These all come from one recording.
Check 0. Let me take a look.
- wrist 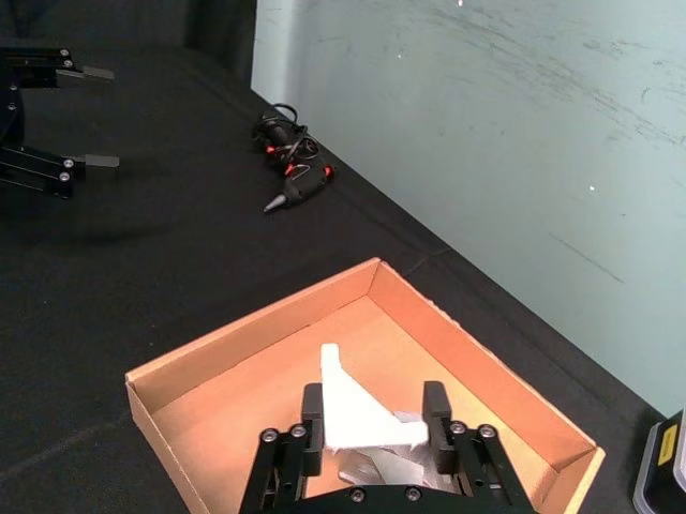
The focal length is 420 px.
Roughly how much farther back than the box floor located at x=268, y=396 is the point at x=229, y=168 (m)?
0.194
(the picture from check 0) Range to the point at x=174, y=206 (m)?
0.392
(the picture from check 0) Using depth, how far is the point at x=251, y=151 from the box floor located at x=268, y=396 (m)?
0.325
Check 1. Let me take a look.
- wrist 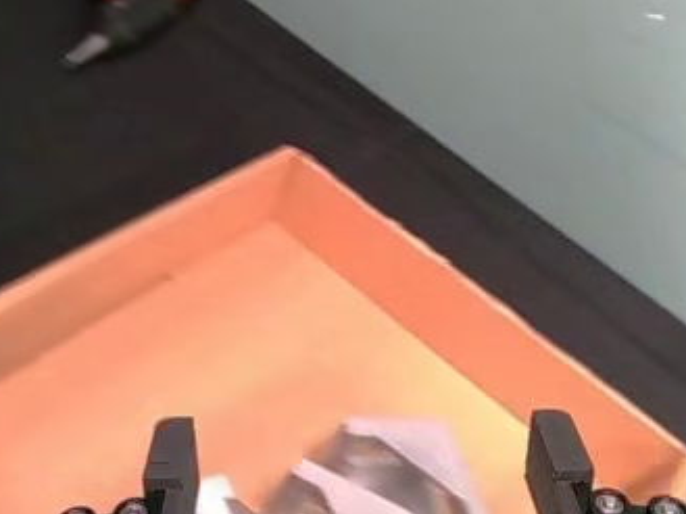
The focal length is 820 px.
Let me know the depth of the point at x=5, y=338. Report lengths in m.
0.260
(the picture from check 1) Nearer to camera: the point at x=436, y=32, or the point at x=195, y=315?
point at x=195, y=315
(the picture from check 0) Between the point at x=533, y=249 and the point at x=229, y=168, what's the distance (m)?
0.489
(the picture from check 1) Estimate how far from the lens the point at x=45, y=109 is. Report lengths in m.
0.379
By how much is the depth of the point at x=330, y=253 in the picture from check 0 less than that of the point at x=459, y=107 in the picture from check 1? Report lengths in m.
0.384
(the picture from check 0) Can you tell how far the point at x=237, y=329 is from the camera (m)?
0.258
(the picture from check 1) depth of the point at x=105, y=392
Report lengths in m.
0.285
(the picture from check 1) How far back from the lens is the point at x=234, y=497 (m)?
0.274
